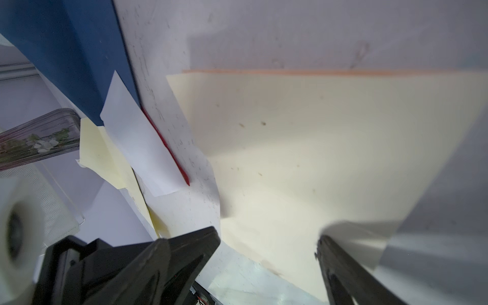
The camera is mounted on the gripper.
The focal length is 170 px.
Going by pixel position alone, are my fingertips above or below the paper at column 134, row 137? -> below
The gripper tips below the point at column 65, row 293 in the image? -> no
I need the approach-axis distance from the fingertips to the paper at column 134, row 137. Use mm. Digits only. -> 136
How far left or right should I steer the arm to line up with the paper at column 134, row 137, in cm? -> 13.6 to the left
